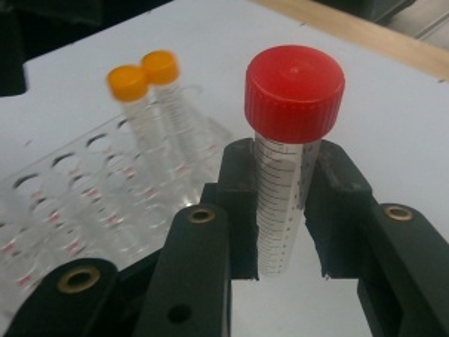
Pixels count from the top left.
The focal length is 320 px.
**If you scanned the image starting at its left edge, which would you reach last, the red cap at (295, 79) or the orange cap at (160, 66)?**
The red cap

**Moving straight at a fixed speed, which of the red cap at (295, 79) or the orange cap at (160, 66) would take the camera more seconds to touch?**
The orange cap

**If the two objects were slid sideways until they lined up along the camera's line of sight, which would be blocked from view, the red cap at (295, 79) or the orange cap at (160, 66)?**
The orange cap

**If the red cap at (295, 79) gets towed away from the middle of the image, which side goes first, right or left?**
Right

